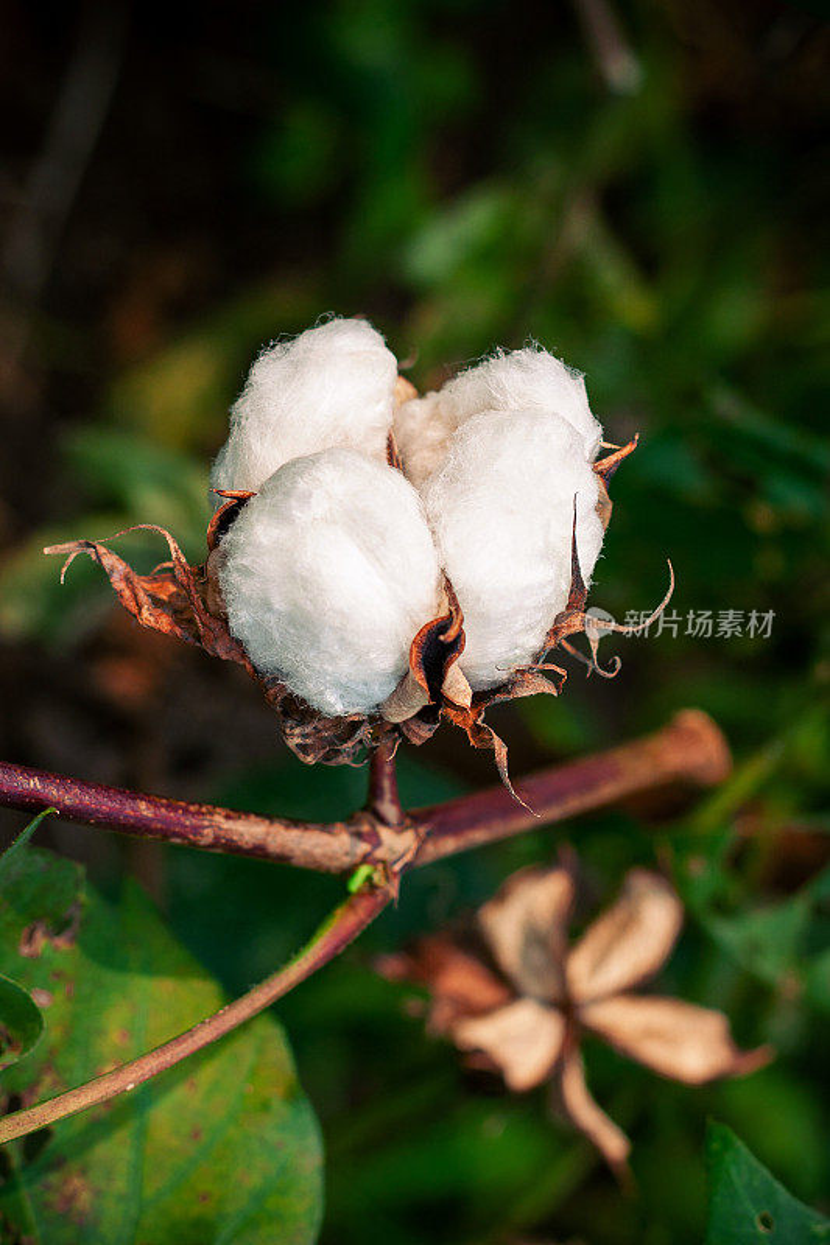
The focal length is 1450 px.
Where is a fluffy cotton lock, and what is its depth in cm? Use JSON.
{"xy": [513, 531], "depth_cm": 17.7}
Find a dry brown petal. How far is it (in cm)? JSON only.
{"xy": [671, 1037], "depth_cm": 25.0}
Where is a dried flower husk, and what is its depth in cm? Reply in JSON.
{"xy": [570, 993], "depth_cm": 25.3}
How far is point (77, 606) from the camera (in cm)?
32.2
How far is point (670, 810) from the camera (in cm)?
28.6
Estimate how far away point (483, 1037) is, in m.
0.24
